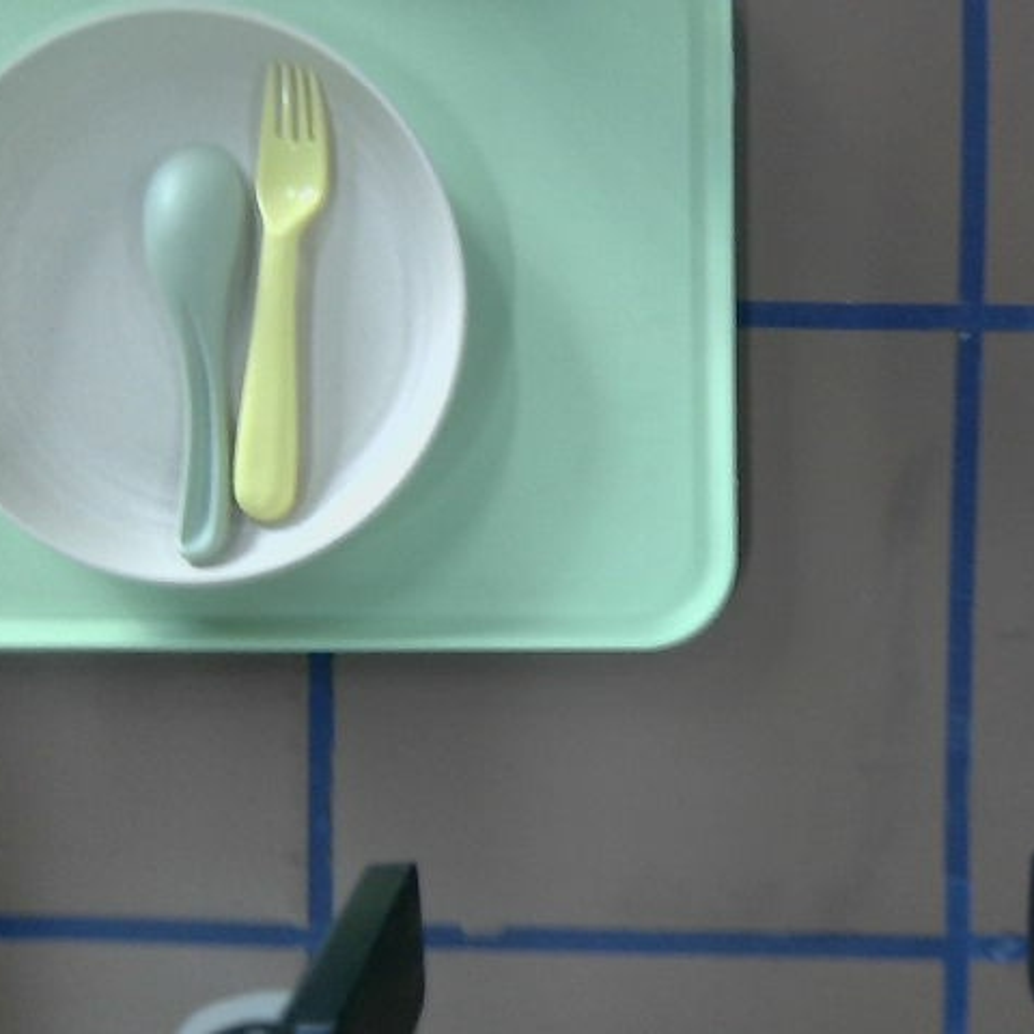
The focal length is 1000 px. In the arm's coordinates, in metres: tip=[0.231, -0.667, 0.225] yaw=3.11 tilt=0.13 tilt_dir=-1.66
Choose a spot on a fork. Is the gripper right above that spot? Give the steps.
Fork: pixel (291, 145)
Spot straight below the gripper: (678, 689)
Gap right in the picture ≈ -0.136 m
Gap up in the picture ≈ 0.204 m
Picture right, in the arm's axes = (cos(yaw), sin(yaw)) = (cos(3.11), sin(3.11)) = (-1.000, 0.032)
Picture up, in the arm's axes = (-sin(yaw), cos(yaw)) = (-0.032, -1.000)
Move = gap right × picture right + gap up × picture up = -0.136 × (-1.000, 0.032) + 0.204 × (-0.032, -1.000) = (0.129, -0.208) m
Goal = tip + move = (0.231, -0.667) + (0.129, -0.208) = (0.360, -0.875) m
Distance to move = √(0.129² + (-0.208)²) = 0.245 m
Lined up (within 0.02 m)? 0.245 ≥ 0.02, so no
